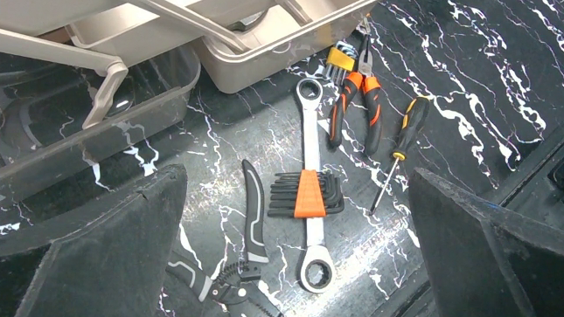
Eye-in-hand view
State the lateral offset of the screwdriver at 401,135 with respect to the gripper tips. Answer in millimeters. 119mm to the right.
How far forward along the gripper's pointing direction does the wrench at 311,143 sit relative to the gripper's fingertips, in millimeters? 173mm.
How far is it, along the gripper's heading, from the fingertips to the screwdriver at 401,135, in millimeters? 196mm.
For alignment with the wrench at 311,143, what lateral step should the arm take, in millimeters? 13mm to the right.
